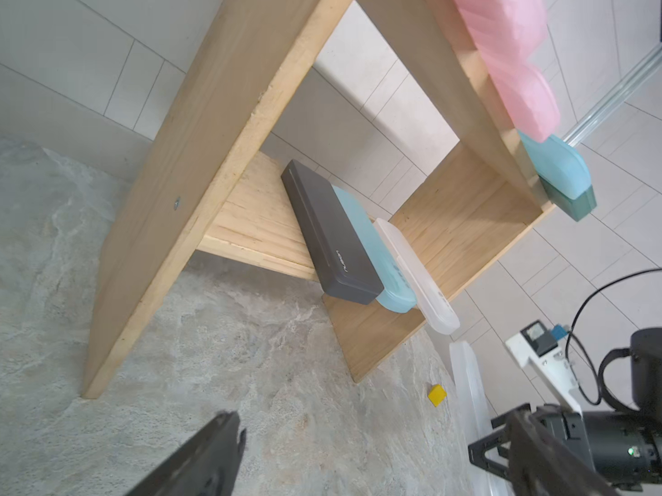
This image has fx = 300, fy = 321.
Relative to the camera, the black case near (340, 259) sits at a depth of 11.8 inches.
Horizontally, the black case is offset from the gripper to the left.
